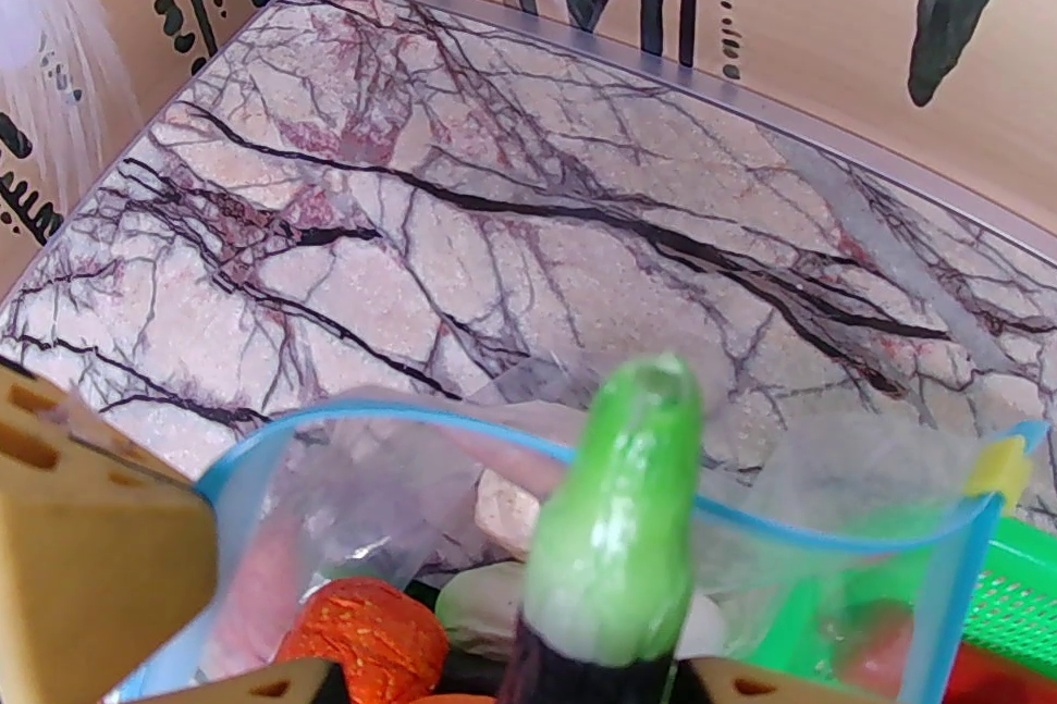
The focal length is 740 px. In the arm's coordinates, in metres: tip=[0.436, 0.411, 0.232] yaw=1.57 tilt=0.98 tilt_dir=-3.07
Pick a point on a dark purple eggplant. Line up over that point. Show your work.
Dark purple eggplant: pixel (585, 689)
Spot straight below the gripper: (531, 634)
Gap right in the picture ≈ 0.007 m
Gap up in the picture ≈ -0.008 m
Picture right, in the arm's axes = (cos(yaw), sin(yaw)) = (cos(1.57), sin(1.57)) = (0.001, 1.000)
Picture up, in the arm's axes = (-sin(yaw), cos(yaw)) = (-1.000, 0.001)
Move = gap right × picture right + gap up × picture up = 0.007 × (0.001, 1.000) + (-0.008) × (-1.000, 0.001) = (0.008, 0.007) m
Target = tip + move = (0.436, 0.411) + (0.008, 0.007) = (0.444, 0.418) m
Length of the move = √(0.008² + 0.007²) = 0.011 m
Lined up to begin with (within 0.02 m)? 0.011 < 0.02, so yes
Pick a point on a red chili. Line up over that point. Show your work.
Red chili: pixel (1020, 700)
Spot straight below the gripper: (531, 634)
Gap right in the picture ≈ 0.198 m
Gap up in the picture ≈ -0.066 m
Picture right, in the arm's axes = (cos(yaw), sin(yaw)) = (cos(1.57), sin(1.57)) = (0.001, 1.000)
Picture up, in the arm's axes = (-sin(yaw), cos(yaw)) = (-1.000, 0.001)
Move = gap right × picture right + gap up × picture up = 0.198 × (0.001, 1.000) + (-0.066) × (-1.000, 0.001) = (0.066, 0.198) m
Target = tip + move = (0.436, 0.411) + (0.066, 0.198) = (0.502, 0.609) m
Length of the move = √(0.066² + 0.198²) = 0.209 m
Lined up to begin with (within 0.02 m)? 0.209 ≥ 0.02, so no
